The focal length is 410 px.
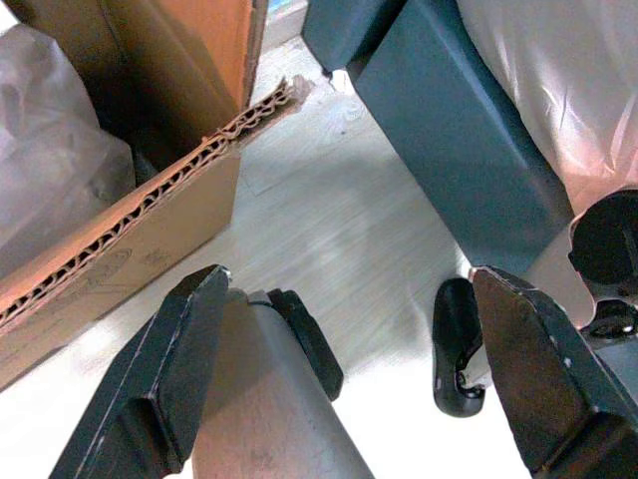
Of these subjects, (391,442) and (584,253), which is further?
(391,442)

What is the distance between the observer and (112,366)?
2.82 inches

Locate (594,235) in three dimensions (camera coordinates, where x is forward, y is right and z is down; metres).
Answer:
(0.334, 0.228, -0.001)

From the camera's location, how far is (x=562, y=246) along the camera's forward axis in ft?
1.22

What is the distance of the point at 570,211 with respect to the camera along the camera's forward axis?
40.7 centimetres

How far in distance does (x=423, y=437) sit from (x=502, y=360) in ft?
1.81

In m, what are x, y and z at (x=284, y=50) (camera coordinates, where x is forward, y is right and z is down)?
(0.624, -0.059, -0.289)

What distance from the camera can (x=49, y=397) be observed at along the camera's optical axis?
47.0 centimetres

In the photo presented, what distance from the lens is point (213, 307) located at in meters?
0.10

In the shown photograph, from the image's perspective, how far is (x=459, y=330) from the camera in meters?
0.57

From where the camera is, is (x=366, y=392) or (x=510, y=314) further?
(x=366, y=392)

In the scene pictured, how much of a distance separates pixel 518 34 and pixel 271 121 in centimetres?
34.3

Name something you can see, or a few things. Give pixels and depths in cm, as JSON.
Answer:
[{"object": "cardboard box", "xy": [121, 220], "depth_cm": 11.6}]

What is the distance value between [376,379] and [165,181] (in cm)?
51.8

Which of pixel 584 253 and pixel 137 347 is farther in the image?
pixel 584 253

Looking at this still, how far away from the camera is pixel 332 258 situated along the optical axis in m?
0.59

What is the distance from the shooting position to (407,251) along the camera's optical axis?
621mm

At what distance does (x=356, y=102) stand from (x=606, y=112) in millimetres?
377
